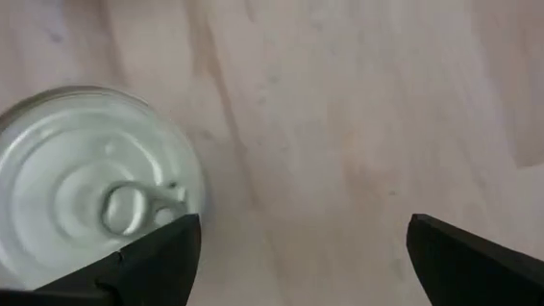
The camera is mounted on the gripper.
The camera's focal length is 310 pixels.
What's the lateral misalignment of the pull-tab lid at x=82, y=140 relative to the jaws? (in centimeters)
Left by 10 centimeters

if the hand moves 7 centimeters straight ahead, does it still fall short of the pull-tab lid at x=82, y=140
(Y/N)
N

